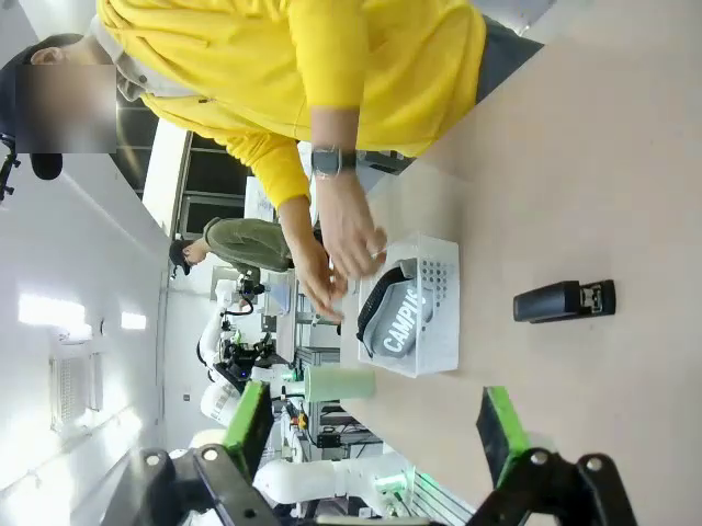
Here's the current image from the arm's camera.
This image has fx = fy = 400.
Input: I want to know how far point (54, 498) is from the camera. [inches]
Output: I'd say 70.4in.
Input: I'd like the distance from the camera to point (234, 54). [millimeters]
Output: About 457mm from the camera.
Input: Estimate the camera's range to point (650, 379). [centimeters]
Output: It's about 25.3cm away.
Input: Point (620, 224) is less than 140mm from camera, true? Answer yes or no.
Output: No.
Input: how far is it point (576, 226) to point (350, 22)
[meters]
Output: That's roughly 0.326m.
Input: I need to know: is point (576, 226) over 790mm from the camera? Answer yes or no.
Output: No.
